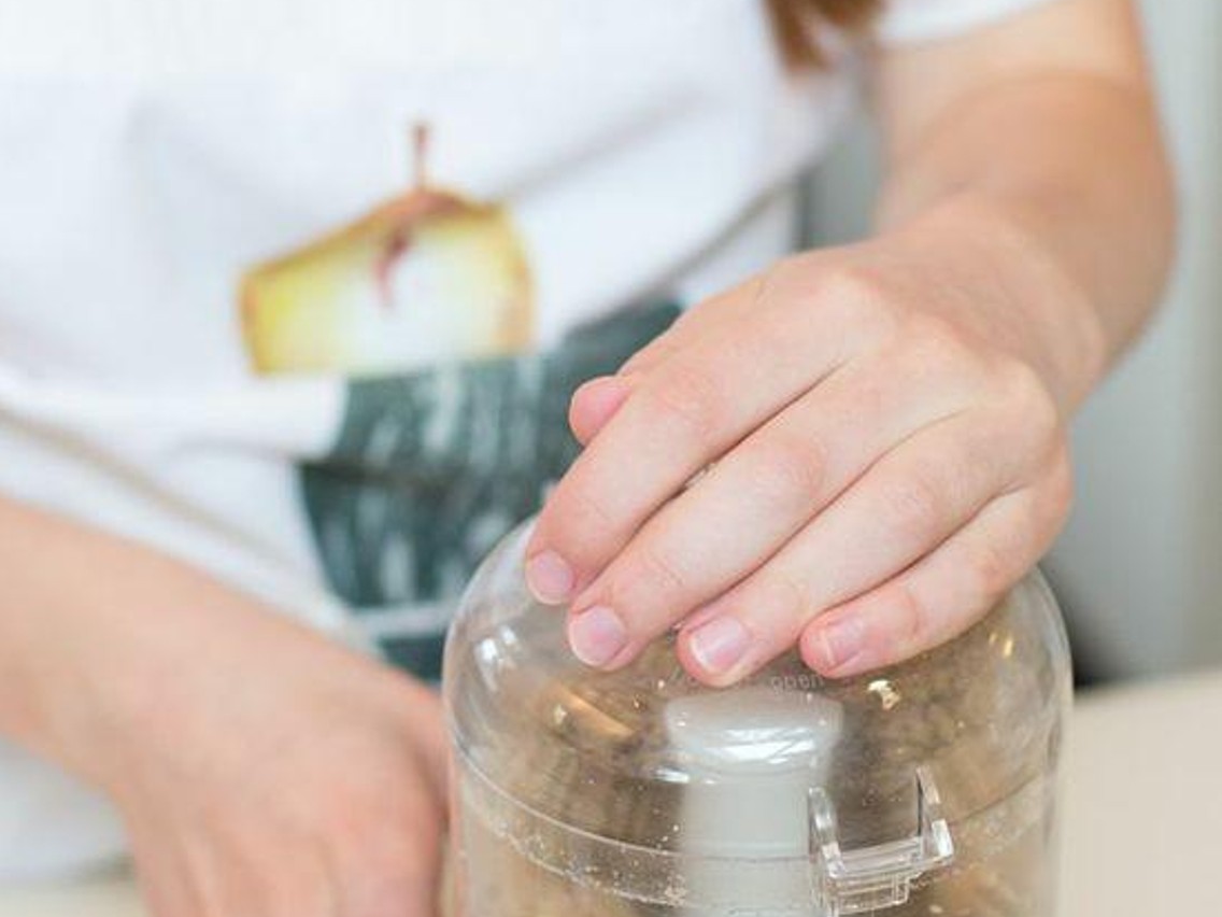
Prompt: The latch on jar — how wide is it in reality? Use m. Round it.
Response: 0.03 metres

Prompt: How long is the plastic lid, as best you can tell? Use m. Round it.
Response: 0.12 metres

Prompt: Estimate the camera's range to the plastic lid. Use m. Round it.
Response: 0.72 metres

